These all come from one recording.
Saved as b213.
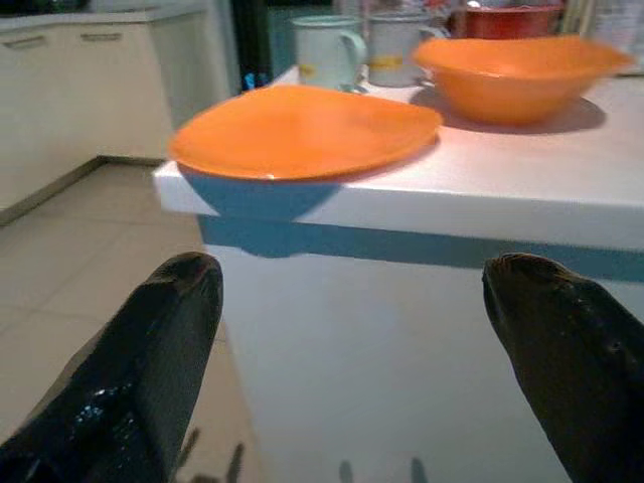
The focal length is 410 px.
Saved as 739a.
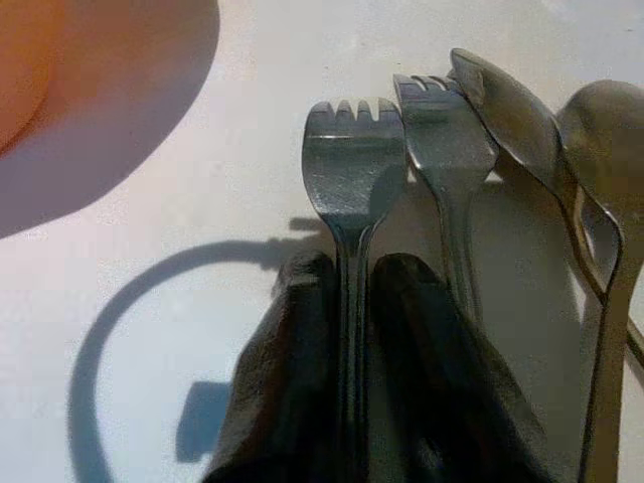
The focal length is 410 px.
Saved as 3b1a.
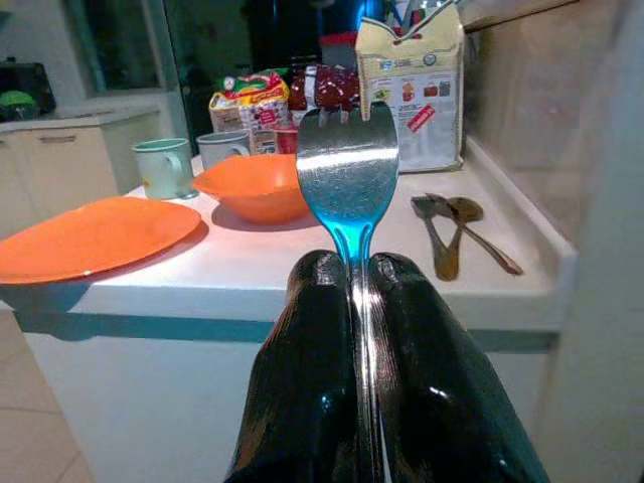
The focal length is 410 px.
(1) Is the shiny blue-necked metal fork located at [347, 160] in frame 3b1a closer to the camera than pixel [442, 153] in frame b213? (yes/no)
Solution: Yes
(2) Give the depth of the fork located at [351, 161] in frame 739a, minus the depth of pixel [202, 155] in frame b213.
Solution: -8.0in
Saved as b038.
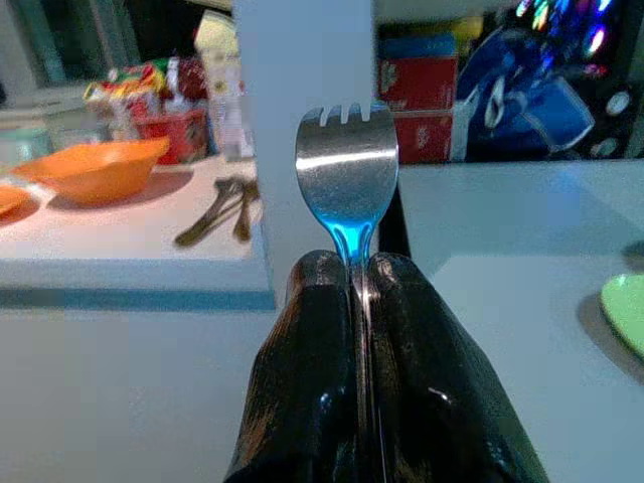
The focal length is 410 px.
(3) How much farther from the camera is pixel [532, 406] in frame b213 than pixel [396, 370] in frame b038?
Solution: 0.8in
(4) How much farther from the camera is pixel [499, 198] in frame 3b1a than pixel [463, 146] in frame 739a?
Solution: 14.1in
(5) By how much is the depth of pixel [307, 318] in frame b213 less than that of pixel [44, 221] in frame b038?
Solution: 4.2in
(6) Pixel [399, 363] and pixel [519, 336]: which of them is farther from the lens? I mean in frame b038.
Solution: Pixel [519, 336]
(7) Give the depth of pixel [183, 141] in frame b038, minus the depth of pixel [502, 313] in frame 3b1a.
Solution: 14.3in
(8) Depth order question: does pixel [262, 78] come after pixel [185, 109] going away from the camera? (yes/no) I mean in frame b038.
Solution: No
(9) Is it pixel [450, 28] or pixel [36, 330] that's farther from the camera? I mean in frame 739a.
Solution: Pixel [450, 28]
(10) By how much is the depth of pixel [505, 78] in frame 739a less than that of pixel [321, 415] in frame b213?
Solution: 14.6in
